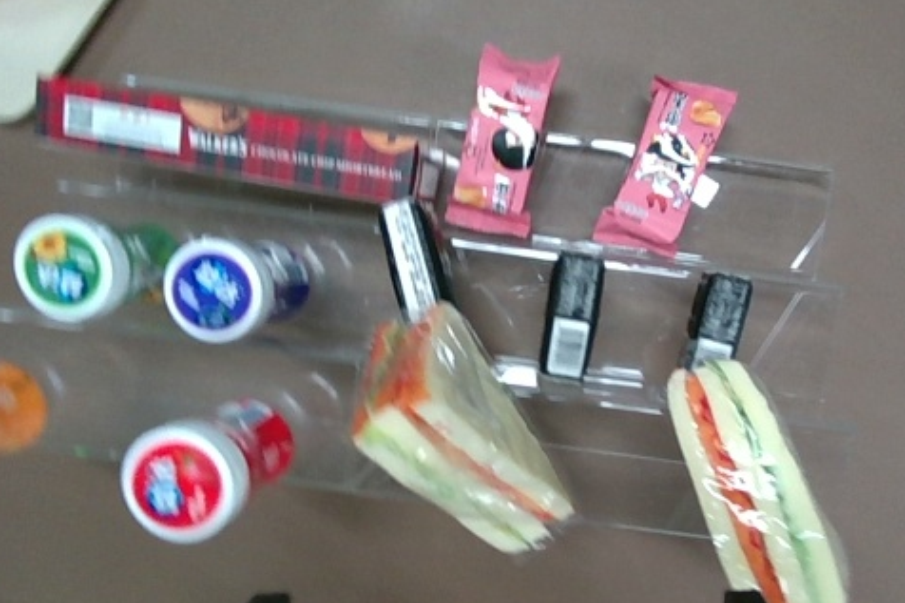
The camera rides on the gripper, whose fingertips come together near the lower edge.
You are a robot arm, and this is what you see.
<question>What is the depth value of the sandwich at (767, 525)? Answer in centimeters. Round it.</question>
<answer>35 cm</answer>
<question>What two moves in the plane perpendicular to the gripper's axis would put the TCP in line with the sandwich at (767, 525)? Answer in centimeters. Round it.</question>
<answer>Right 11 cm, down 6 cm</answer>
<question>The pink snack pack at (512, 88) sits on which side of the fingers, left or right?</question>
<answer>Left</answer>
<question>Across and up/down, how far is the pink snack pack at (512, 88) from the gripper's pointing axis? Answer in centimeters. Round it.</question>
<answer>Left 2 cm, up 18 cm</answer>
